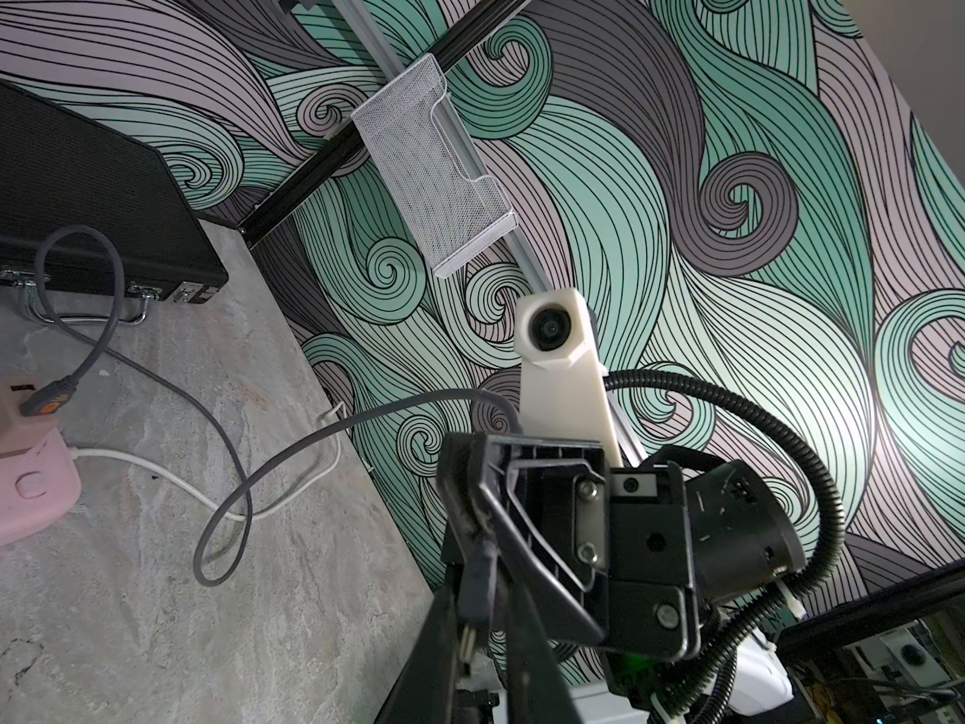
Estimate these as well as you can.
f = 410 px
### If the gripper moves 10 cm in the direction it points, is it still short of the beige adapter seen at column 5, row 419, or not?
Yes

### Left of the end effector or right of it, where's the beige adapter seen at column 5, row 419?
Left

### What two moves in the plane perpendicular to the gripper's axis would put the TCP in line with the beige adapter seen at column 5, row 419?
31.9 cm to the left, 6.2 cm down

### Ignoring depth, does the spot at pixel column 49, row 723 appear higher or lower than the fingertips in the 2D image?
Lower

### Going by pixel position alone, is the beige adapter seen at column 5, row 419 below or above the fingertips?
Above

